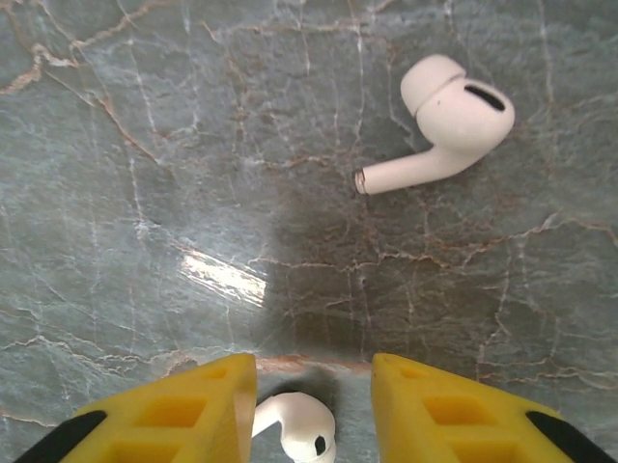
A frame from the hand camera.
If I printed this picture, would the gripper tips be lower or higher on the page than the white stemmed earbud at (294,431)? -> higher
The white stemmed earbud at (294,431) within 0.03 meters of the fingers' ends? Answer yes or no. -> yes
